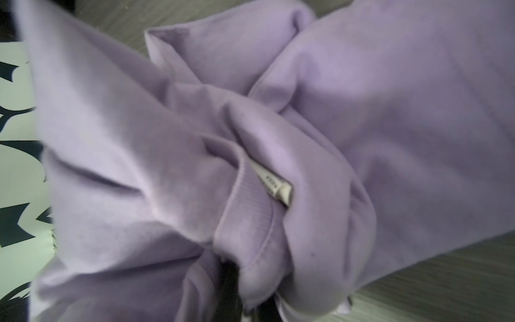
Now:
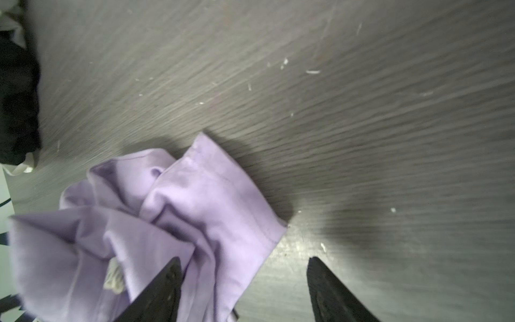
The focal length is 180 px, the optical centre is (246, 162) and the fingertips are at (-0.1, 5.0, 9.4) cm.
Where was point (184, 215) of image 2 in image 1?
[323, 119]
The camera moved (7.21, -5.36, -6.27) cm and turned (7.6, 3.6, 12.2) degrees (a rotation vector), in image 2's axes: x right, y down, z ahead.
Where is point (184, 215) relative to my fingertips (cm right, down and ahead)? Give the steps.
In image 1: (323, 119)
Lens distortion: small
Corrected for the turn = (323, 119) rotated by (-7.6, -3.6, -12.2) degrees = (300, 131)
Disparity in x = 300 - 184 = 116 px
Pixels from centre = 300 - 246 = 54 px
Depth = (focal length * move right - pixels from centre * move ahead) / disparity = (180 * 7.21 - 54 * (-6.27)) / 116 = (1297.8 - (-338.58)) / 116 = 1636.38 / 116 = 14.1 cm
Right of the camera ≈ -4.9 cm
Down from the camera ≈ 3.9 cm
Offset = (right, down, depth) - fingertips = (-4.9, 3.9, 14.1) - (-0.1, 5.0, 9.4) = (-4.8, -1.1, 4.7) cm
Between the fingers? no
